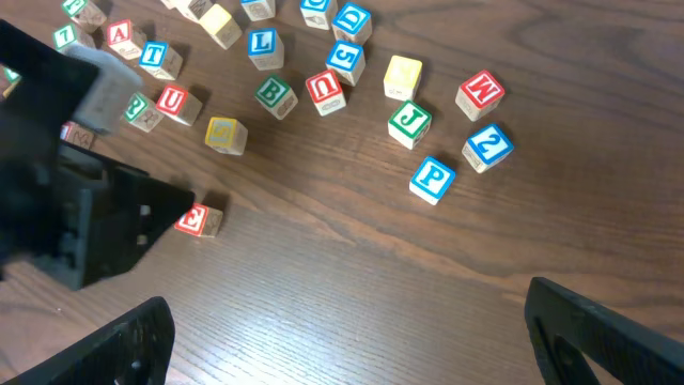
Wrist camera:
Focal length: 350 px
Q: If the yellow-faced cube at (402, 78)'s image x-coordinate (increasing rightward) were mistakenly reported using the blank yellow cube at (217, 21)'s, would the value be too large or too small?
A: too small
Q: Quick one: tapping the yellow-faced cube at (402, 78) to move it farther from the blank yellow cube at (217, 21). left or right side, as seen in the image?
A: left
